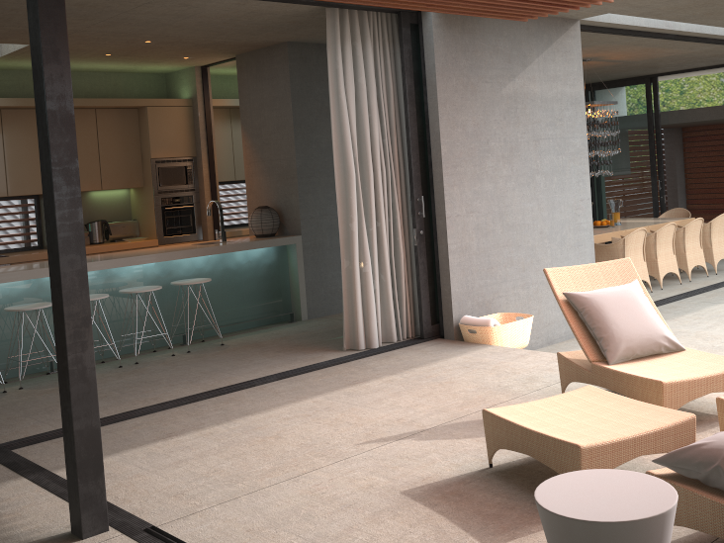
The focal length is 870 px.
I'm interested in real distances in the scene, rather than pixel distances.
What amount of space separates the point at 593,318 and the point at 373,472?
5.74 feet

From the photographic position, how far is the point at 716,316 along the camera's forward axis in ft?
31.0

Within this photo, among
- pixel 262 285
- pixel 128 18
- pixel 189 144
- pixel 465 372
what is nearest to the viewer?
pixel 465 372

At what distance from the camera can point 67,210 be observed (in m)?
3.88

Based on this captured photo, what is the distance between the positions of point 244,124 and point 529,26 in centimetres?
343

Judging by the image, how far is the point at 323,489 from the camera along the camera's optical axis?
441 cm

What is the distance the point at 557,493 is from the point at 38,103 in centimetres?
269

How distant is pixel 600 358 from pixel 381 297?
9.09ft

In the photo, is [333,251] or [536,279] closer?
[536,279]

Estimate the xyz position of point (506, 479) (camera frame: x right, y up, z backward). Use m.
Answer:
(0.71, -1.00, -4.31)

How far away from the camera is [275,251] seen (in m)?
9.31

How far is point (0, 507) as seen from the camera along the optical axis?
14.8ft

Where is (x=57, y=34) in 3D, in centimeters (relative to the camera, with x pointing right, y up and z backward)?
(-132, 103, -380)

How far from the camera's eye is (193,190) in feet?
35.3

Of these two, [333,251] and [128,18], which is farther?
[333,251]

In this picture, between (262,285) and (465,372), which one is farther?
(262,285)

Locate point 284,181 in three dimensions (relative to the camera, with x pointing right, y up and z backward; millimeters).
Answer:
(-834, 973, -9429)

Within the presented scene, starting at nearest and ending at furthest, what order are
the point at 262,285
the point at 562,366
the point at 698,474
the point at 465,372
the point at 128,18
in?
the point at 698,474, the point at 562,366, the point at 465,372, the point at 128,18, the point at 262,285

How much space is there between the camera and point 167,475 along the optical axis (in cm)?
483

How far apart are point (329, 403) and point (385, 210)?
2225 mm

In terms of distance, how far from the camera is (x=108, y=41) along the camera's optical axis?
838 centimetres

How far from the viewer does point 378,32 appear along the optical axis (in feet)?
24.9

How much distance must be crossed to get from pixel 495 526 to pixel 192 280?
522cm
